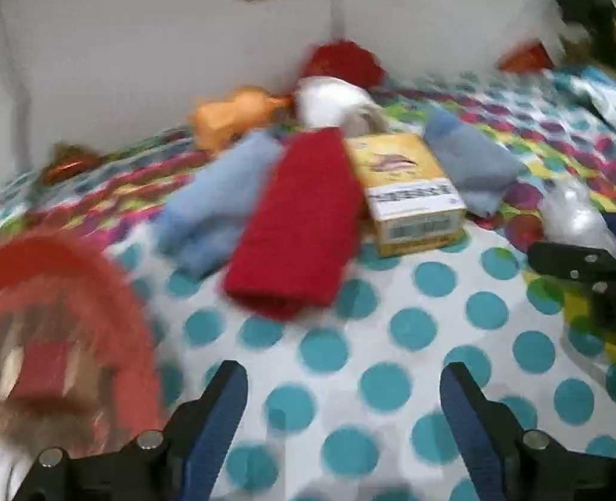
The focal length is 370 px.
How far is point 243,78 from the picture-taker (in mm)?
344

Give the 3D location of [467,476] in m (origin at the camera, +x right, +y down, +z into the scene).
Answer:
(0.064, 0.094, 0.120)

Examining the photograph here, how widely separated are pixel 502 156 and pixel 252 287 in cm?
16.8

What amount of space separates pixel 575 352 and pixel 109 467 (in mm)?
201

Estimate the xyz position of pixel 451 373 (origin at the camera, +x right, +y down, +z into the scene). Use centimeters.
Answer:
(4.3, 3.7, 10.0)

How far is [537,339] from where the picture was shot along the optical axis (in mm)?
156

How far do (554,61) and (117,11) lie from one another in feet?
1.77

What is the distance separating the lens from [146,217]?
0.26 metres

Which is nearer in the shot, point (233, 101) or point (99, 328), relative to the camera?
point (99, 328)

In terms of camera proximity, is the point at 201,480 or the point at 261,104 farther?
the point at 261,104

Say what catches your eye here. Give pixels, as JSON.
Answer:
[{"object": "red-rimmed tray", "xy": [21, 262]}]

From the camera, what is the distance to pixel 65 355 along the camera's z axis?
153mm

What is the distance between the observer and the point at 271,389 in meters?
0.16

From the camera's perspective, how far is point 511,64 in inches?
14.68

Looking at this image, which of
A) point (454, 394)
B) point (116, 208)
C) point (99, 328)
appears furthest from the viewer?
point (116, 208)

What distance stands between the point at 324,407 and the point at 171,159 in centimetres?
26.1

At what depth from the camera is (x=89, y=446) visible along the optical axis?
0.15m

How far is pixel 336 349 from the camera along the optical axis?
0.563 ft
